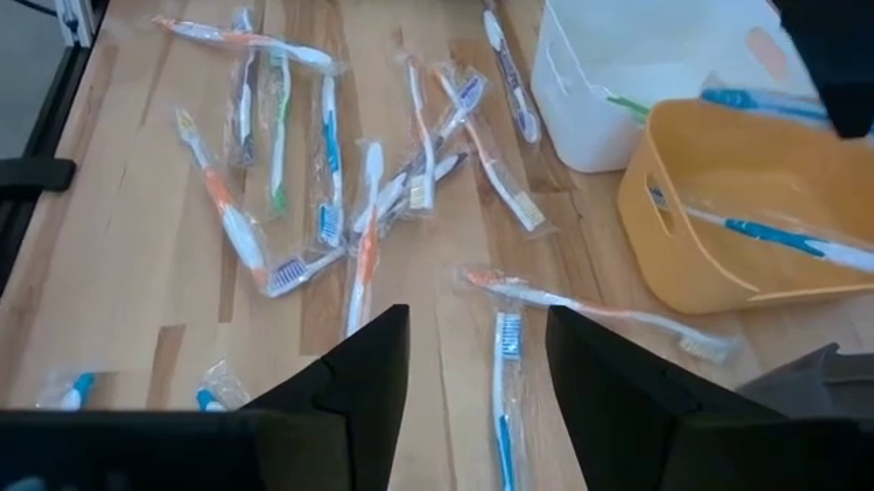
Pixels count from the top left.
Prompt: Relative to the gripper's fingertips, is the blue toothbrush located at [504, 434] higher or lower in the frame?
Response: lower

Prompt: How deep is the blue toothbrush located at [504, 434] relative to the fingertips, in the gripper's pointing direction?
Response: 113 millimetres

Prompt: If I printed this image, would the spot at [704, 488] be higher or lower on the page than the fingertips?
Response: lower

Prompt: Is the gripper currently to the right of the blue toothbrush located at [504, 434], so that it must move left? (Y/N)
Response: N

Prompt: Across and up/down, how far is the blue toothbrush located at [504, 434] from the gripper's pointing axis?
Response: right by 29 millimetres; down by 142 millimetres

